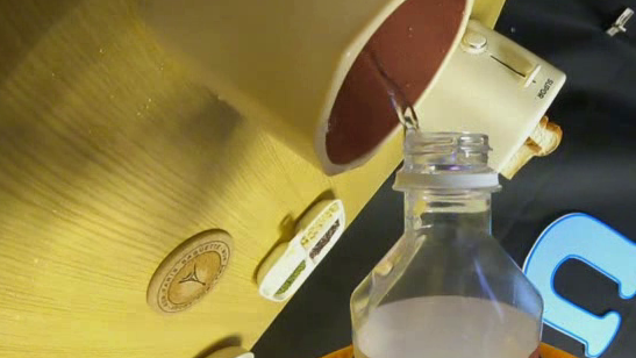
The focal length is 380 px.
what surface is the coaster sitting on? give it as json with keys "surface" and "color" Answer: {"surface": "wood-grain tabletop", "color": "yellowish tan"}
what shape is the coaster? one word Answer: round
Need depth of the bottle near (445, 336) from the camera. Report lengths in millimetres. Answer: about 90 millimeters
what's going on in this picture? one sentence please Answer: liquid is being poured from a cream container with a reddish-brown inside into a clear bottle, with a toaster, a coaster and a small divided dish in the background.
Which of pixel (216, 18) and pixel (288, 184) is the camera farther from? Answer: pixel (288, 184)
Please estimate how far the round coaster near (190, 271) lies from the bottle near (445, 336). Report lengths in millimetres. Answer: about 231 millimeters
Of the round coaster near (190, 271) and the cup near (304, 34), which one is farther from the camera? Answer: the round coaster
